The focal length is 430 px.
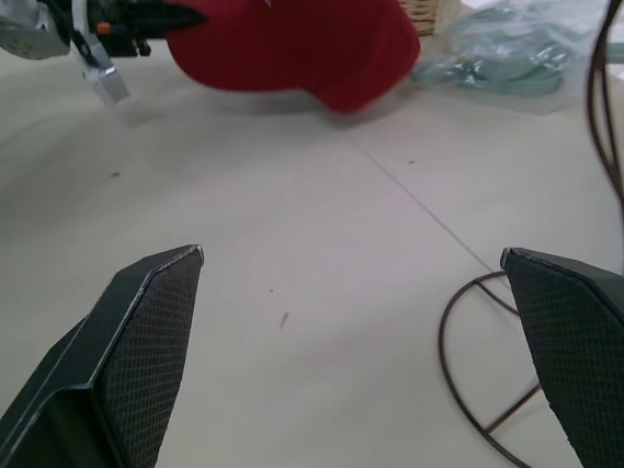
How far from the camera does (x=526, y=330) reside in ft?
0.316

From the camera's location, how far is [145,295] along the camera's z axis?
7.0 cm

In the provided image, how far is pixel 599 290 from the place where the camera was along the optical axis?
73mm

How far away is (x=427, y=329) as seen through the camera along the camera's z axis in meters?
0.308

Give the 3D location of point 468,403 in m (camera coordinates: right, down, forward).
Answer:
(0.097, 0.105, 0.271)

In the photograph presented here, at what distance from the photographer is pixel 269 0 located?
16.09 inches

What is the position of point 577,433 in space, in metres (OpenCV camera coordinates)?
(0.046, 0.035, 0.077)

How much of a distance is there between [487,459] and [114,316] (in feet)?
0.832

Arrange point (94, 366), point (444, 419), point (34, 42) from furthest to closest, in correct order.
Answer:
point (34, 42)
point (444, 419)
point (94, 366)

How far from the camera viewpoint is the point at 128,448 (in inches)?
2.47

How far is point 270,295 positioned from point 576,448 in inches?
9.95

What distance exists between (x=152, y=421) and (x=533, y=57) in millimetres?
580

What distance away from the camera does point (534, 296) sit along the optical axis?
0.302ft

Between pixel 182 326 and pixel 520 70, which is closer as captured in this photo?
pixel 182 326

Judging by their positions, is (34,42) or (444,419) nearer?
(444,419)

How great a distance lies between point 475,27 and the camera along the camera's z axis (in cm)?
54.7

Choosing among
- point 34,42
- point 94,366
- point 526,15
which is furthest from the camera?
point 526,15

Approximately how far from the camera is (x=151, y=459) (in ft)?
0.230

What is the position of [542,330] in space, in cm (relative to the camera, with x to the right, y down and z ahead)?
(4.7, 2.0, 8.9)

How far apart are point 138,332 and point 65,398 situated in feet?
0.047

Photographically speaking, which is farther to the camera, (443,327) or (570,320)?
(443,327)

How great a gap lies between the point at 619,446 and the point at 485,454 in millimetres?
212
